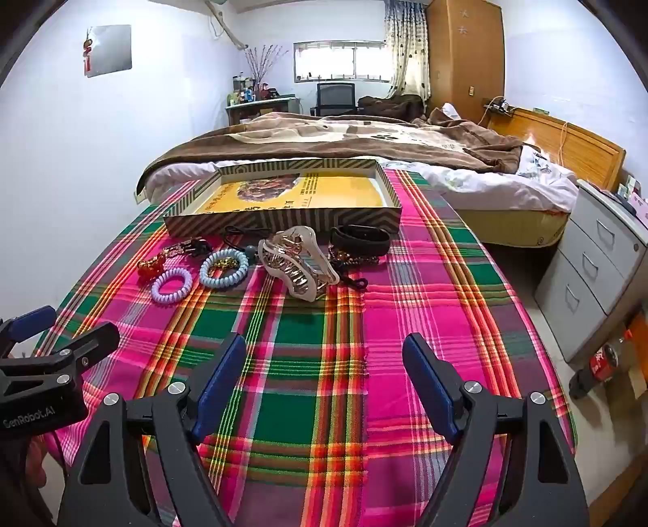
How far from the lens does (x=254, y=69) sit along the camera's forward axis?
2.16 meters

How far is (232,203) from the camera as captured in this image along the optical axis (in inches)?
15.16

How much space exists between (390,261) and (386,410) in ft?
0.53

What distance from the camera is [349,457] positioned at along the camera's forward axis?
4.65 inches

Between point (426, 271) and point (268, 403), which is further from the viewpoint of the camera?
point (426, 271)

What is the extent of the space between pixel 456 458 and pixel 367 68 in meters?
3.26

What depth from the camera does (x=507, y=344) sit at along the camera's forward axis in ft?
0.55

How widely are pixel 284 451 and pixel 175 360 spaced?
0.11m

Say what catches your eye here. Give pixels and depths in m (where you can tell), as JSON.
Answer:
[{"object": "black band", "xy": [361, 239]}, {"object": "purple coil hair tie", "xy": [172, 287]}, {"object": "cola bottle", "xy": [600, 363]}, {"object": "red bead bracelet", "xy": [149, 268]}, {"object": "blue coil hair tie", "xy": [224, 268]}, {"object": "plaid-covered table", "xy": [405, 304], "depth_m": 0.212}]

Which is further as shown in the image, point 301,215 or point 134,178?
point 134,178

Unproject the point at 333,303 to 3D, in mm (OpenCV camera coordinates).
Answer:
(10, 28, 216)

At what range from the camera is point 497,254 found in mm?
1083

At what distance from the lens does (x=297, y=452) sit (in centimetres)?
12.1

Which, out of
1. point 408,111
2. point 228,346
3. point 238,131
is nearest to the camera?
point 228,346

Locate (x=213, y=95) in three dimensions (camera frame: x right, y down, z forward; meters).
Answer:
(-1.108, -1.796, 1.888)

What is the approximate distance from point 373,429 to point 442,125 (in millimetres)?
2145

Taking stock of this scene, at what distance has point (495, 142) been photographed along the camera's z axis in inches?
41.32

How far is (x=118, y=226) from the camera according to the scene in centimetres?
115.9
